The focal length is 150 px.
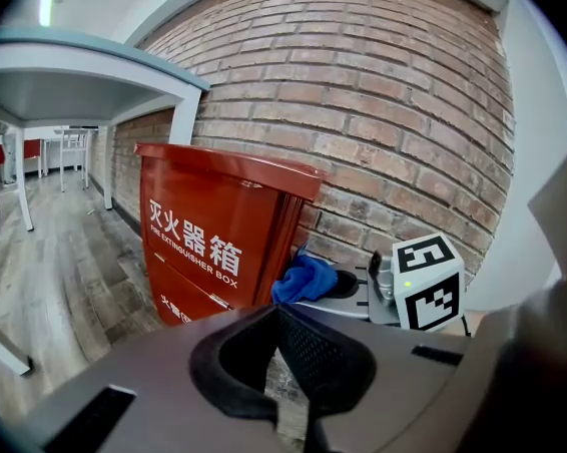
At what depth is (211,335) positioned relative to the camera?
0.059m

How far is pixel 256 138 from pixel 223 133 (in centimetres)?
11.8

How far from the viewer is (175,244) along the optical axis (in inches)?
8.51

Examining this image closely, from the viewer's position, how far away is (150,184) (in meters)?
0.211

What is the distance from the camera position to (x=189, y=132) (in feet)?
1.286

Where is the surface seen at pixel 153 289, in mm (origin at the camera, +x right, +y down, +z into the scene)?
(-351, 168, 313)

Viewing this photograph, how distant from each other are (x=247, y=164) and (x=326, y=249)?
30.6 centimetres

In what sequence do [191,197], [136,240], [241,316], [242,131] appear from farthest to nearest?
[136,240] > [242,131] > [191,197] > [241,316]

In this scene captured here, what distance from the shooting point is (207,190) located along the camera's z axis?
0.532ft

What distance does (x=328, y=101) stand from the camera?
0.948 feet

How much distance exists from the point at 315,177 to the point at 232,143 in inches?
15.09

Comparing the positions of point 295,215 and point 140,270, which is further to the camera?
point 140,270

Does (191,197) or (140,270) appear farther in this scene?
(140,270)

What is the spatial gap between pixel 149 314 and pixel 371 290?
649 mm

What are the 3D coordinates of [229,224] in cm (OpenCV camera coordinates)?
(-6.0, -0.2, 16.3)

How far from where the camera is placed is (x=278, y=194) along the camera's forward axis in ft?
0.446

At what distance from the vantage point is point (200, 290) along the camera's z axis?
22.5 centimetres

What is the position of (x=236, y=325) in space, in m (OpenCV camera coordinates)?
(-0.026, 0.056, 0.074)

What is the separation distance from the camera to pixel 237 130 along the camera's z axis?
0.377m

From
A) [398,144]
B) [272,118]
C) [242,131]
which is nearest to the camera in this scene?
[398,144]

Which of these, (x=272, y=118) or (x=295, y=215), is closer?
(x=295, y=215)

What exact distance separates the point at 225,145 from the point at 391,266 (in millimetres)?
475

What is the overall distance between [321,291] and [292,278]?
3.6 cm
